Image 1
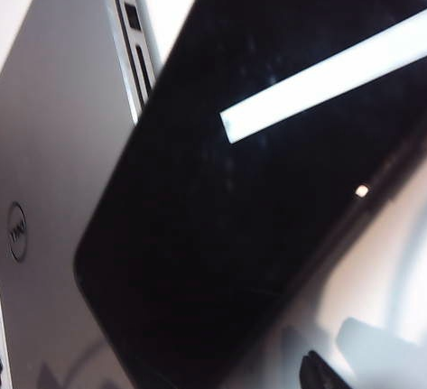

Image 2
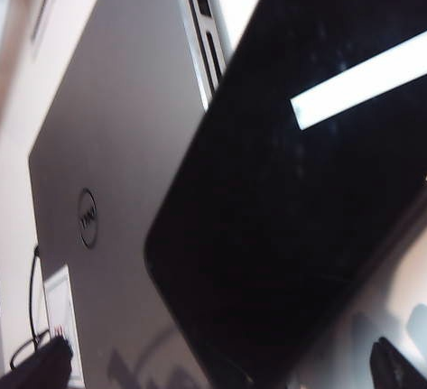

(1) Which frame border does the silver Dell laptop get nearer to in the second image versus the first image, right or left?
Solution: right
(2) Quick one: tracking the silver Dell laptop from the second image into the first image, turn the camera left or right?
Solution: left
